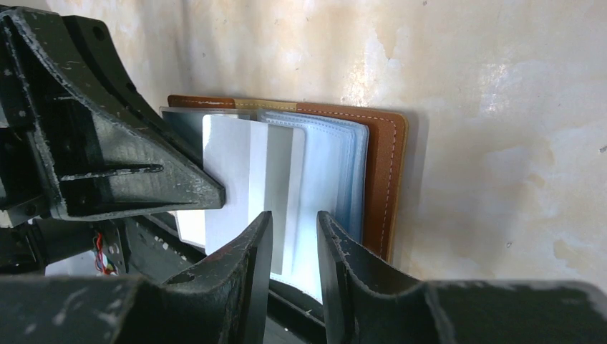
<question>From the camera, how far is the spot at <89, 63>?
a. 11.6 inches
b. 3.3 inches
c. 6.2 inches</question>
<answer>c</answer>
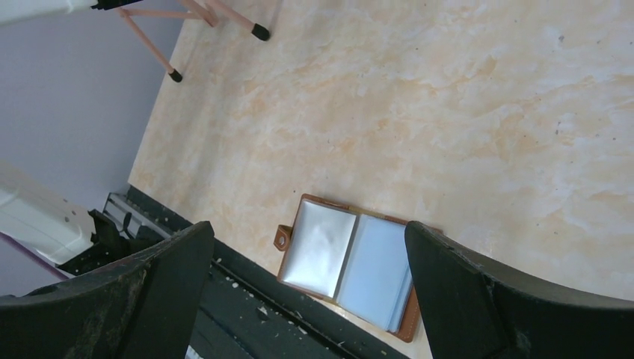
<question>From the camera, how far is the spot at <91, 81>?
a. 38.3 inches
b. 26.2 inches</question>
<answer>b</answer>
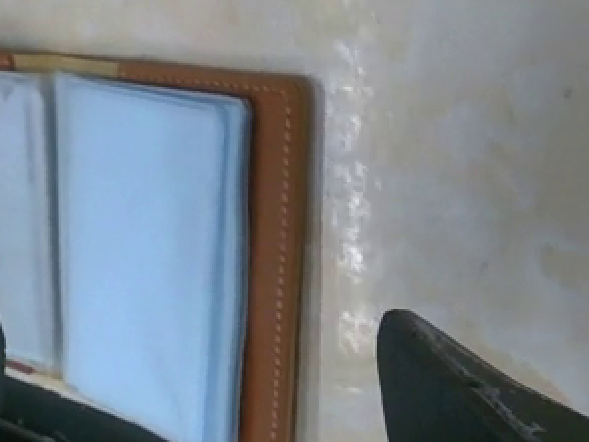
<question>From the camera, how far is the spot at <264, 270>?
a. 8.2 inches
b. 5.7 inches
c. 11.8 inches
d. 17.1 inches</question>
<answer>a</answer>
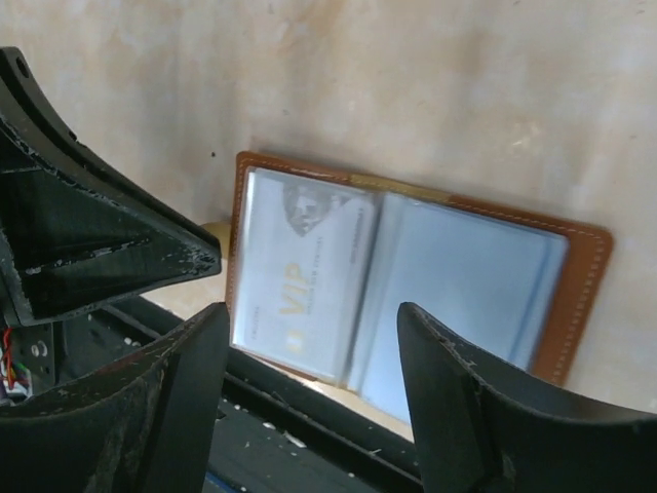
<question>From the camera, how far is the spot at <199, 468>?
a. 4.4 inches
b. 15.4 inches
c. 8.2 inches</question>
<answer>a</answer>
